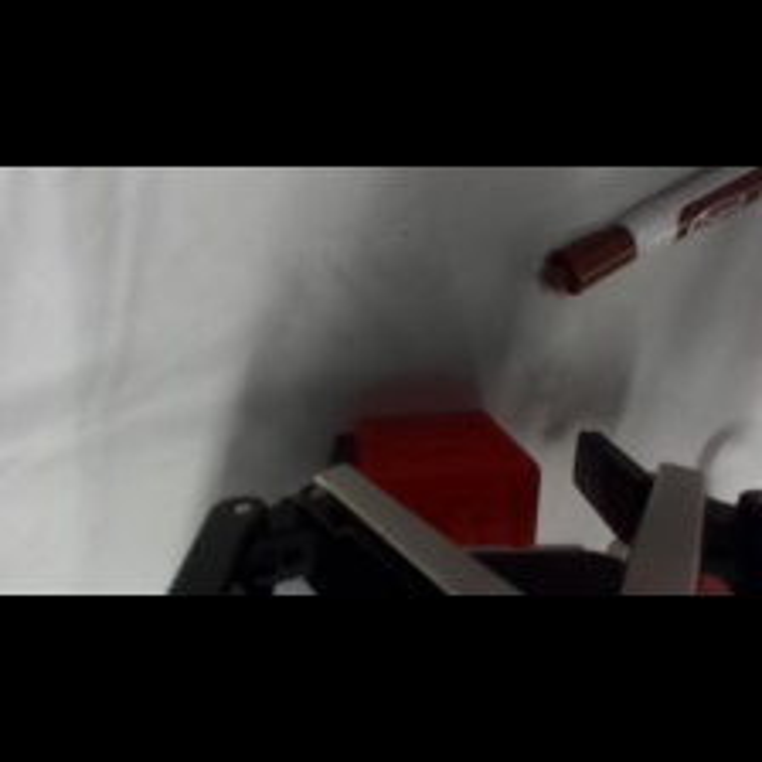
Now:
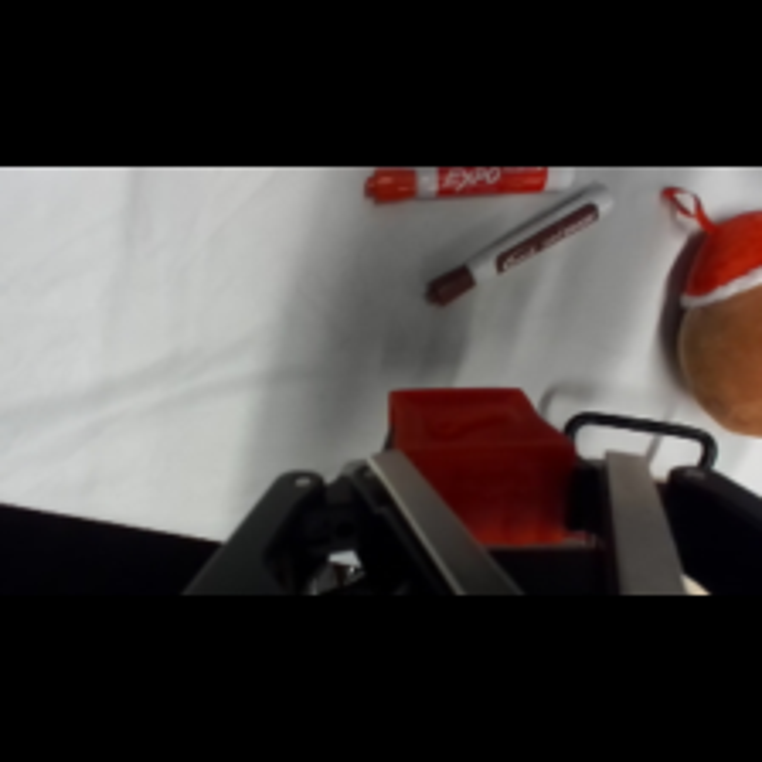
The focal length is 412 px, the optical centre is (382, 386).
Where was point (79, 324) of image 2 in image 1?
out of view
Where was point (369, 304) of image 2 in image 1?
[444, 287]
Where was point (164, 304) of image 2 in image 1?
[77, 271]
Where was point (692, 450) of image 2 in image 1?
out of view
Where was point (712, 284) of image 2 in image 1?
out of view
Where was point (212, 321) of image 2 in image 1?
[166, 306]
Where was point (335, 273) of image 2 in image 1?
[389, 229]
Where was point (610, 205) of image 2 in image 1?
out of view
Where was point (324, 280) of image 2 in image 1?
[370, 241]
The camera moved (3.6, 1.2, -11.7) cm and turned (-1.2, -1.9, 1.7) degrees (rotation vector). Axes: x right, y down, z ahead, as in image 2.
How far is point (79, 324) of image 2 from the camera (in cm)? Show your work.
Match in image 1: out of view, so can't triangulate
Depth: about 26.2 cm
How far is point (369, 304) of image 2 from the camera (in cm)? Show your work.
Match in image 1: (444, 287)
Lens distortion: small
Corrected for the turn = (444, 287) rotated by (1.2, 1.9, -1.7) degrees = (455, 275)
Disparity in x = 455 - 369 = 86 px
Pixels from centre = 455 - 382 = 73 px
Depth = (focal length * move right - pixels from centre * move ahead) / disparity = (412 * 3.6 - 73 * (-11.7)) / 86 = (1483.2 - (-854.1)) / 86 = 2337.3 / 86 = 27.2 cm
